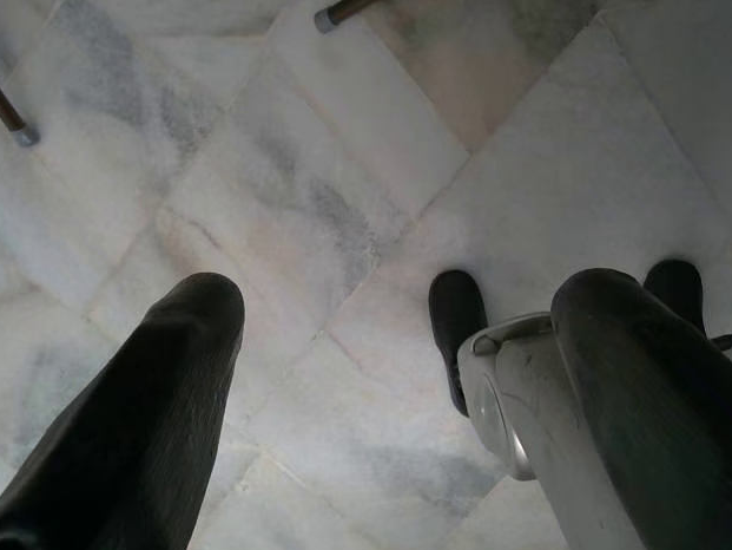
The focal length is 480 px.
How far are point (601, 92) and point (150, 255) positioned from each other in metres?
0.59

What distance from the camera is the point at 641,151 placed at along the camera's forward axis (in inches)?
22.26

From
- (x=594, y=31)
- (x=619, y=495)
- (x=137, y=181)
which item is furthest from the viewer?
(x=137, y=181)

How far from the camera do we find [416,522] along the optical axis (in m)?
0.63

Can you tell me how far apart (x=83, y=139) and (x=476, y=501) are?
2.265 feet

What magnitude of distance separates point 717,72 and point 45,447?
2.334 feet

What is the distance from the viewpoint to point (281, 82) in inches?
23.18

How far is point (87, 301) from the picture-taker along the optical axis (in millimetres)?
634

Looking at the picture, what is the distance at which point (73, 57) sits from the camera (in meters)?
0.60

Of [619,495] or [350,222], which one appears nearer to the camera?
[619,495]

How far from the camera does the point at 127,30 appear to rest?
1.959ft

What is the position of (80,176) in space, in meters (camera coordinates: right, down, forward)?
(-0.370, -0.128, 0.617)

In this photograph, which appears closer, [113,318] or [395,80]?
[395,80]

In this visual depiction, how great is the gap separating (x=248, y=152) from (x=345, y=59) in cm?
16.6

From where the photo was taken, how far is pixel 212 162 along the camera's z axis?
605 mm

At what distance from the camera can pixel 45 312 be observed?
639mm

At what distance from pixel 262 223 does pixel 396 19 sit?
297 mm

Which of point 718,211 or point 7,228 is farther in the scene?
point 7,228

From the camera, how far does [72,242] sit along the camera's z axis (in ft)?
2.06

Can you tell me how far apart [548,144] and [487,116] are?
0.08 meters

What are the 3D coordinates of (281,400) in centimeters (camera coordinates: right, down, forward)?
(-11.1, 16.4, 62.8)

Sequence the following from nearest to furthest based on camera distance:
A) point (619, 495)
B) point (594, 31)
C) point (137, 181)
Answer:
1. point (619, 495)
2. point (594, 31)
3. point (137, 181)

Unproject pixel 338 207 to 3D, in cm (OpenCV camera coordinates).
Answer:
(-3.4, -8.5, 59.9)
